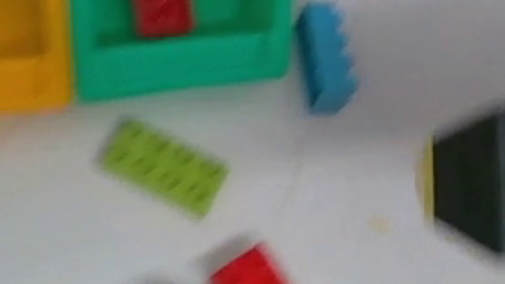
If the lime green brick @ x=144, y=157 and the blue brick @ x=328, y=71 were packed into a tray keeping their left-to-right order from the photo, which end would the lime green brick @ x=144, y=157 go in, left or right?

left

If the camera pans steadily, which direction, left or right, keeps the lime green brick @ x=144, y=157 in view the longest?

left

